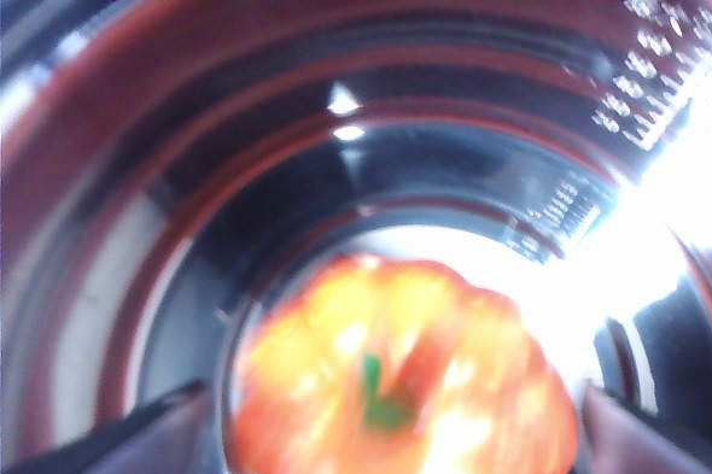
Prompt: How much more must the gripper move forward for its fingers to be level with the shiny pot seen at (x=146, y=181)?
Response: 5.8cm

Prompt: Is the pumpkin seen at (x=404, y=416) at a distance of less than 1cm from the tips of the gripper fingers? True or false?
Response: false

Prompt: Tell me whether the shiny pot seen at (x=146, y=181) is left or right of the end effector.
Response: left

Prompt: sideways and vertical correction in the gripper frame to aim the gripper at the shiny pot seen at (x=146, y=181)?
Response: left 7.8cm; up 4.1cm

